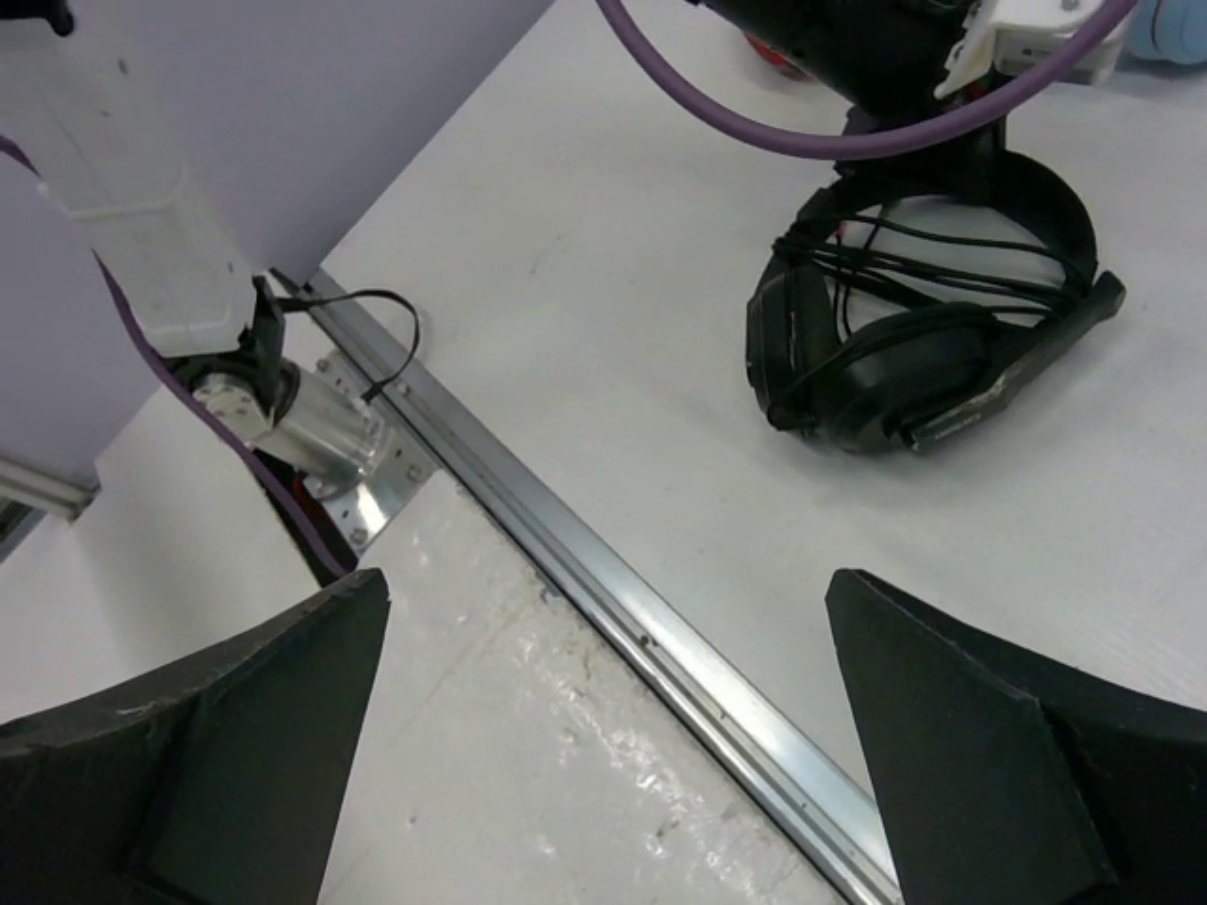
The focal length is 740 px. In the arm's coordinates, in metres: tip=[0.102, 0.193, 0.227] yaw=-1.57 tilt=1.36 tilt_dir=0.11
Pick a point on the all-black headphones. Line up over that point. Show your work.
All-black headphones: at (925, 372)
Going straight down, the gripper lands at: (848, 730)
Gap right in the picture ≈ 0.067 m
Gap up in the picture ≈ 0.140 m
Picture right, in the arm's axes = (cos(yaw), sin(yaw)) = (cos(-1.57), sin(-1.57)) = (0.001, -1.000)
Picture up, in the arm's axes = (-sin(yaw), cos(yaw)) = (1.000, 0.001)
Move = gap right * picture right + gap up * picture up = 0.067 * (0.001, -1.000) + 0.140 * (1.000, 0.001) = (0.140, -0.067) m
New position = tip + move = (0.102, 0.193) + (0.140, -0.067) = (0.242, 0.126) m
Length of the move = sqrt(0.140^2 + (-0.067)^2) = 0.155 m
Lined up to begin with (within 0.02 m)? 0.155 >= 0.02, so no
